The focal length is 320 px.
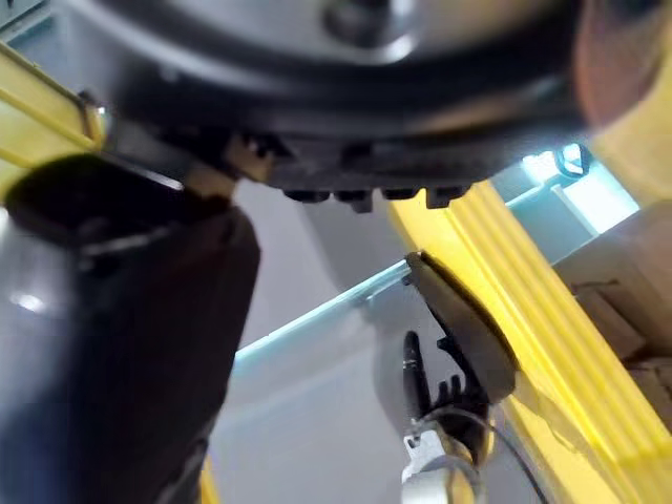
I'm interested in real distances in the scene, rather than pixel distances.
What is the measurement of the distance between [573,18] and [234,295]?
70mm

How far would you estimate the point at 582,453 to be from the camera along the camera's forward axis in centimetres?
25.0

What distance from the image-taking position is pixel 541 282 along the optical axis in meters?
0.25

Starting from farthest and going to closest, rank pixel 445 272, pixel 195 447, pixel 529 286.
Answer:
pixel 445 272 > pixel 529 286 > pixel 195 447

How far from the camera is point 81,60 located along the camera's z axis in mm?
47

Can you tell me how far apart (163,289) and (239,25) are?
0.04m

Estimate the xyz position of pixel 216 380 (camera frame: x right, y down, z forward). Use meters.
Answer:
(-0.026, 0.025, 0.066)

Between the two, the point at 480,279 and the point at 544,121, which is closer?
the point at 544,121

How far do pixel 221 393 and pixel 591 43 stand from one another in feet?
0.29

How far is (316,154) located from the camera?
61 mm

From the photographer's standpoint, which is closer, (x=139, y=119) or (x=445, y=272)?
(x=139, y=119)

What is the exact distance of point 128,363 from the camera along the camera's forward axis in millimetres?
50

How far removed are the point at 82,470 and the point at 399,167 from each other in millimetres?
76

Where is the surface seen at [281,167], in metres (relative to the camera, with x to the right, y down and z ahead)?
(-0.013, -0.019, 0.066)

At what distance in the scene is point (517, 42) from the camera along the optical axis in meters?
0.04

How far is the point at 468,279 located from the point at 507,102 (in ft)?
0.90

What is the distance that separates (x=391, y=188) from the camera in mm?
79

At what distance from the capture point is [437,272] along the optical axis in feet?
1.29

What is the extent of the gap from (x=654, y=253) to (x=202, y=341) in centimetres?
56.9

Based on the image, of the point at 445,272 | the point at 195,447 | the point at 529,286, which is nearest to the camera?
the point at 195,447

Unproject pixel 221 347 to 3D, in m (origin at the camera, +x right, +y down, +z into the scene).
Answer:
(-0.025, 0.018, 0.065)

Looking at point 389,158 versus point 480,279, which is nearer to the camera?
point 389,158

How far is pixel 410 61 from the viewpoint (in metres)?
0.04
